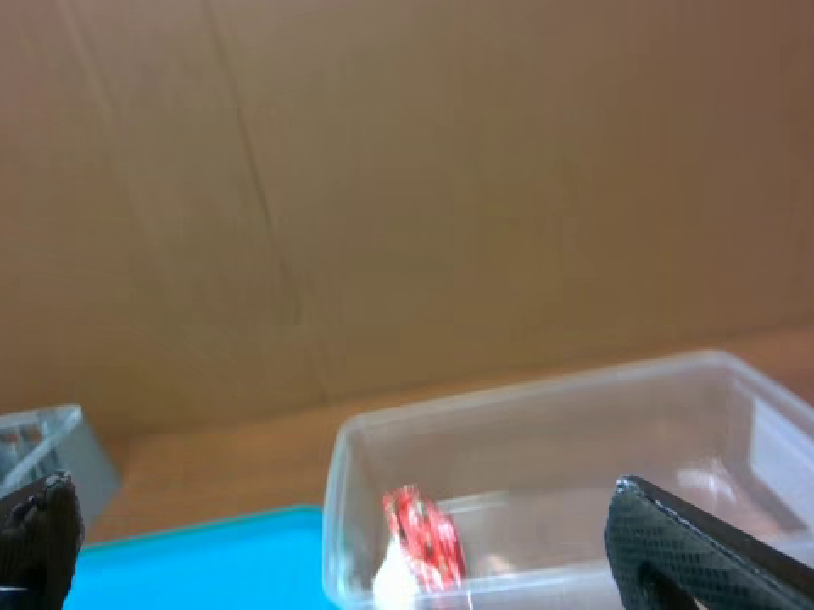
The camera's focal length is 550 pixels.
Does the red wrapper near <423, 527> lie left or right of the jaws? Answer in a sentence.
Relative to the end effector, the red wrapper near <423, 527> falls on the right.

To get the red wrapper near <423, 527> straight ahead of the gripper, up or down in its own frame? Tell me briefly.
Move down.

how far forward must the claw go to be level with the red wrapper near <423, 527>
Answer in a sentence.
The approach depth from the fingertips to the red wrapper near <423, 527> is about 9.4 inches.

